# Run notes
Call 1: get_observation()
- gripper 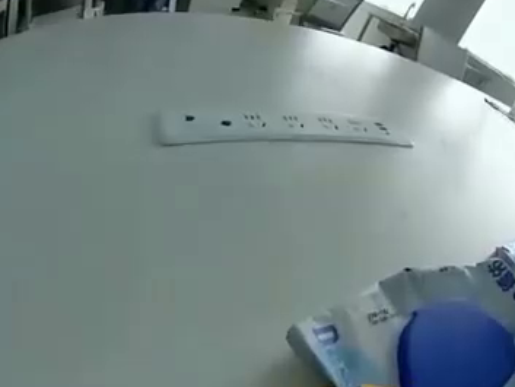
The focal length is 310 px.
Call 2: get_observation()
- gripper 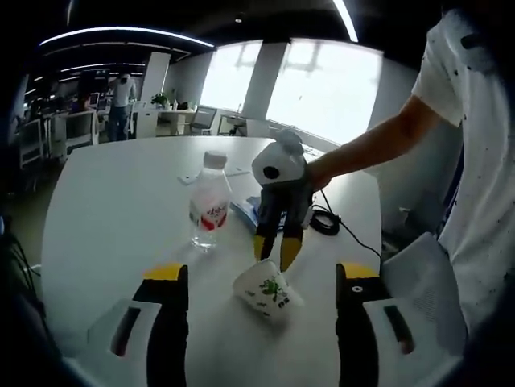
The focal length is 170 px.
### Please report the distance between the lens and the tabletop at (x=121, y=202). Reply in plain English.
The z-distance from the camera to the tabletop at (x=121, y=202) is 30.8 cm.

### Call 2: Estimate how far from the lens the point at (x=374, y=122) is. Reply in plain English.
The z-distance from the camera to the point at (x=374, y=122) is 190.2 cm.

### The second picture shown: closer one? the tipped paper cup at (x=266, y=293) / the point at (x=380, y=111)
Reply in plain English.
Measured from the camera, the closer of the tipped paper cup at (x=266, y=293) and the point at (x=380, y=111) is the tipped paper cup at (x=266, y=293).

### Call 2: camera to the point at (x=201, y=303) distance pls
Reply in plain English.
Measured from the camera, the point at (x=201, y=303) is 19.3 cm away.

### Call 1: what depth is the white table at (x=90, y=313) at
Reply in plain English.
The range from the camera to the white table at (x=90, y=313) is 13.3 cm.

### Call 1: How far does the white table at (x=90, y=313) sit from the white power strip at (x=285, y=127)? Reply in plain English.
Going straight from the white power strip at (x=285, y=127) to the white table at (x=90, y=313) covers 23.4 cm.

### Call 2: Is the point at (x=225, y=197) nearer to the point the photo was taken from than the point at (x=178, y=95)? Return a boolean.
true

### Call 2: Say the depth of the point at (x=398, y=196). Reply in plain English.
The image puts the point at (x=398, y=196) at a depth of 190.8 cm.

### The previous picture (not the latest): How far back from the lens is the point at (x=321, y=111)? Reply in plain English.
The distance from the camera to the point at (x=321, y=111) is 35.3 cm.

